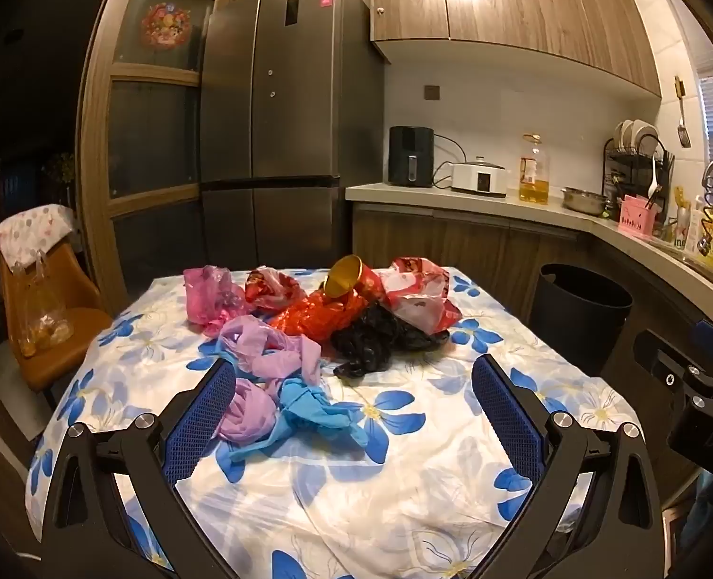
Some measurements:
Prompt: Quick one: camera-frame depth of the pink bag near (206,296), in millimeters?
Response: 379

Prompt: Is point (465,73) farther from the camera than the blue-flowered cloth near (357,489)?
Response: yes

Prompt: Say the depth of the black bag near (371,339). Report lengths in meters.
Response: 0.329

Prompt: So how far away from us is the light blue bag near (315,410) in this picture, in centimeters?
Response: 22.9

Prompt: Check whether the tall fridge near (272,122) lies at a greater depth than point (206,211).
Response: no

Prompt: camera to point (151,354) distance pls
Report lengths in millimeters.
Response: 314

